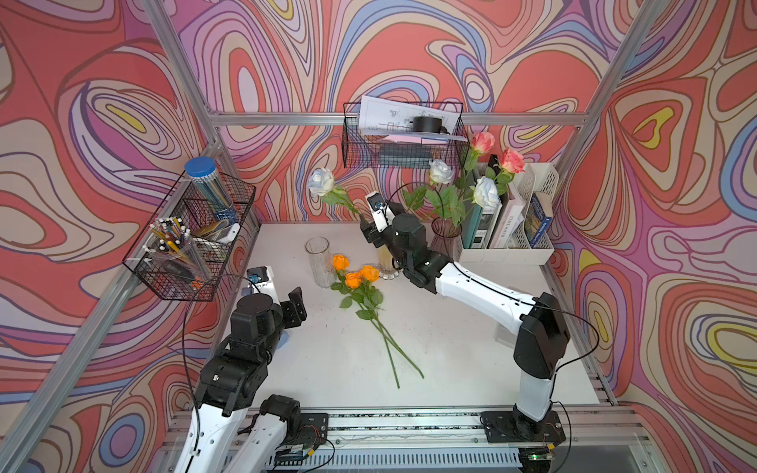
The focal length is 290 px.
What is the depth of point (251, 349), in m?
0.469
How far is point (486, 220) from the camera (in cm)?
95.8
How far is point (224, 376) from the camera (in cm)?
43.8
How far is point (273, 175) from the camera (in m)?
1.091
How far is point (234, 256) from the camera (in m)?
1.104
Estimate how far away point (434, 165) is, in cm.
80.8
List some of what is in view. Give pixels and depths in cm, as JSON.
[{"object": "clear cup of pens", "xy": [170, 243], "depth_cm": 57.5}, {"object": "clear glass vase", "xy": [320, 259], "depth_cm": 90.6}, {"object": "blue lid pencil jar", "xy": [202, 170], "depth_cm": 70.3}, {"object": "white printed paper sheets", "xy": [375, 114], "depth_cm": 86.5}, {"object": "black wire pen basket", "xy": [192, 244], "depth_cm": 67.1}, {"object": "green folder", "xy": [473, 211], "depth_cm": 89.7}]
